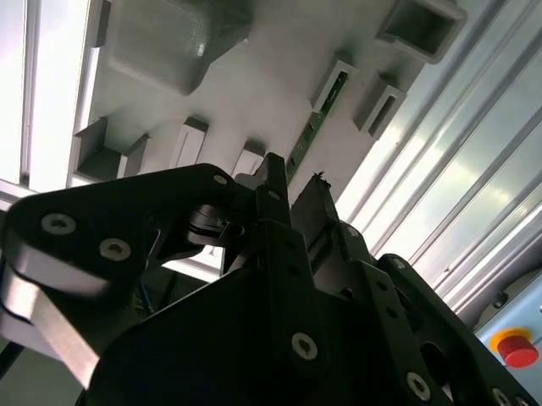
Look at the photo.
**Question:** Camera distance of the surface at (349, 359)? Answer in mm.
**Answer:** Estimated at 73 millimeters.

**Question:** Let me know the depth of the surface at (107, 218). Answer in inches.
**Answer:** I'd estimate 3.0 inches.

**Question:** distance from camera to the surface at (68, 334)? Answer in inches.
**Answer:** 2.5 inches or so.

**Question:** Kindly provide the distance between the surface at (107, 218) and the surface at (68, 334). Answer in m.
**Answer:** Somewhere around 0.025 meters.

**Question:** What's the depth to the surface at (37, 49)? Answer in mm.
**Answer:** I'd say 238 millimeters.

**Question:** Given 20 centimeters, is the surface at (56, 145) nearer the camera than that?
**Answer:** no

